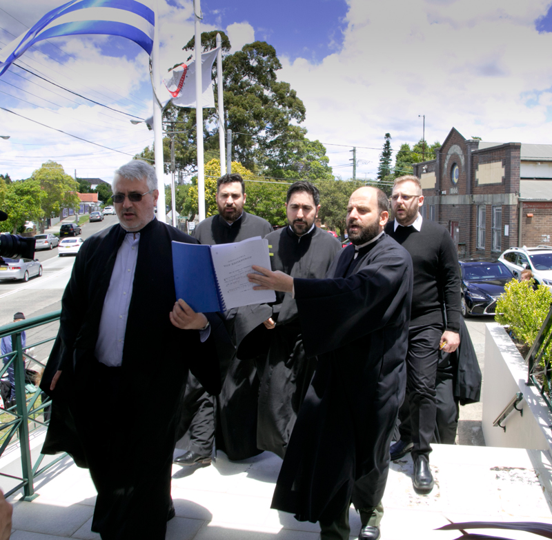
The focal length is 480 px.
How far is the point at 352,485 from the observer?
2445mm

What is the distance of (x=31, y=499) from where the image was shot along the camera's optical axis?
9.80 ft

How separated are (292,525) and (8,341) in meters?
7.26

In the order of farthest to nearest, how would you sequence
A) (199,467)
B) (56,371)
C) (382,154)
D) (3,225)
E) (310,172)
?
(382,154), (310,172), (3,225), (199,467), (56,371)

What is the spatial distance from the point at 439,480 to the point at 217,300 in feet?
7.20

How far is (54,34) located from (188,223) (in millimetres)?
29531

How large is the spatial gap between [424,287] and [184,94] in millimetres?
10703

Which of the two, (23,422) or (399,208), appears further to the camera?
(399,208)

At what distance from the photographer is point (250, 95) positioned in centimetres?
3934

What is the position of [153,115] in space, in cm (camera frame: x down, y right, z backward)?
(-277, -219, -861)

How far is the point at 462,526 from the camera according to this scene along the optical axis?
3.97 feet

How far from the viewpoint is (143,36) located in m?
7.87

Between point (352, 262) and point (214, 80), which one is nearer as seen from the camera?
point (352, 262)

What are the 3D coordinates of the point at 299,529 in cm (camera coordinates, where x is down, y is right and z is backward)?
(149, 13, -276)

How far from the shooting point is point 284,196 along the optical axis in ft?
105

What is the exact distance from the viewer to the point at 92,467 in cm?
238

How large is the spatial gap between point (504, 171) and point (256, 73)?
24.2 m

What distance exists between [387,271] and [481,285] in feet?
39.5

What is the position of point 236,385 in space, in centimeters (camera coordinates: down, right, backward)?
(89, -30, -368)

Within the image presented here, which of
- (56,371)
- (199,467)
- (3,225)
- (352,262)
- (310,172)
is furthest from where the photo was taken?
(310,172)

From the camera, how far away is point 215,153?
40625 mm

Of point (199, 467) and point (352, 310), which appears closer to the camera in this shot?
point (352, 310)

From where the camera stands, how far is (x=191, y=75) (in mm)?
12289
